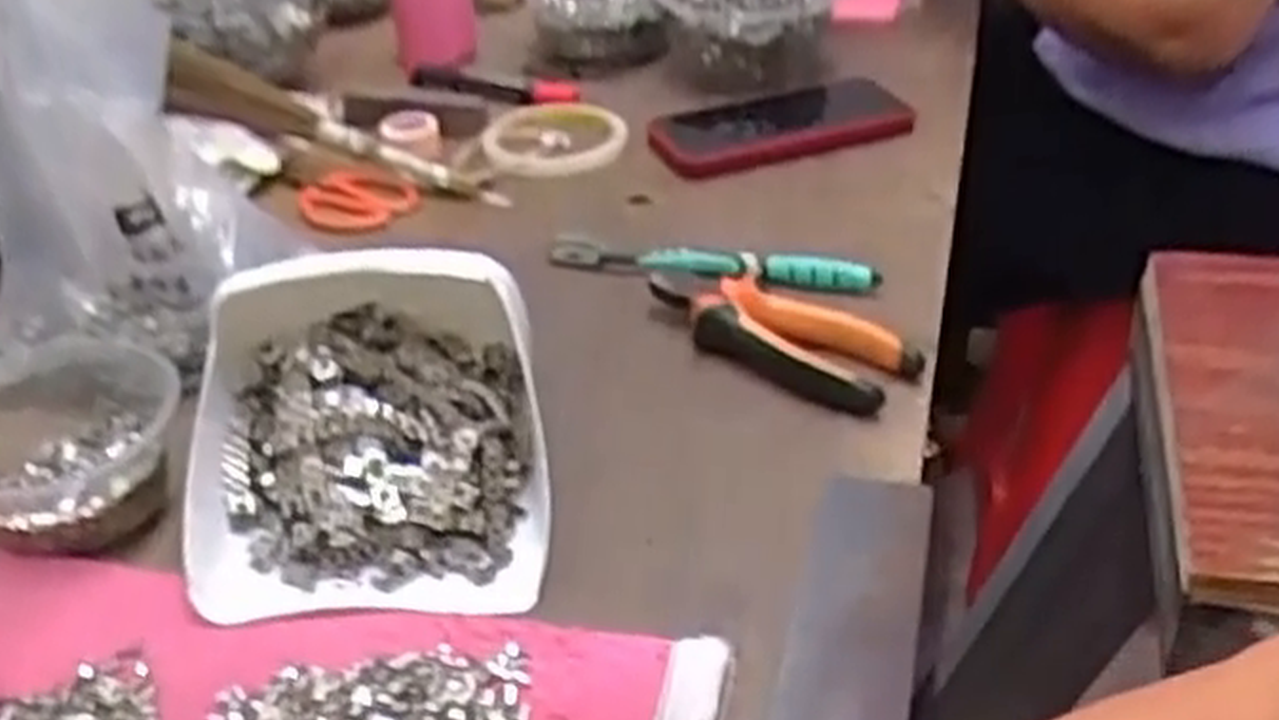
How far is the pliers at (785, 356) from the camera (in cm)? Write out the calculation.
Edge pixels: (649, 280), (913, 378)
True size across the line of sight: about 14.4 cm
Size in pixels = sqrt((913 - 649)^2 + (378 - 280)^2) = 282 px
Focal length: about 1320 px
Depth = focal length * true size / size in pixels = 1320 * 14.4 / 282 = 67.4 cm
